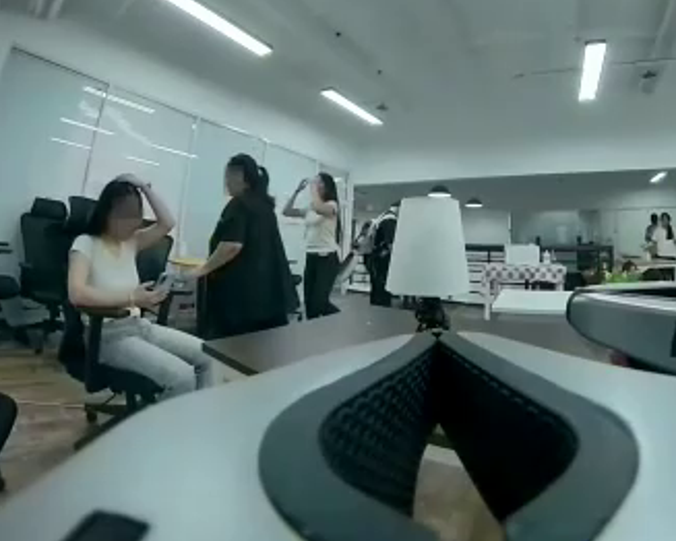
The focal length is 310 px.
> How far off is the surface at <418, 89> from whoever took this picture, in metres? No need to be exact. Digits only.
4.7
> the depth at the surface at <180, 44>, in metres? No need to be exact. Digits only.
3.1
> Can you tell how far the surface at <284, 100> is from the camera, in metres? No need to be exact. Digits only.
4.5
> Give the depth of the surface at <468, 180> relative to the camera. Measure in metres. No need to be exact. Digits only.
5.1
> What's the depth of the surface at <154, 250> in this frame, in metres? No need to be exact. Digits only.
3.1
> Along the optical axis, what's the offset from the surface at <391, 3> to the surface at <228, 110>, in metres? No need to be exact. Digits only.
1.2
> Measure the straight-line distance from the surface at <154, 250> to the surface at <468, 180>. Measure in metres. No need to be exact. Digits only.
4.8
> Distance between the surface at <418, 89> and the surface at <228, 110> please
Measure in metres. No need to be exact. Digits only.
3.2
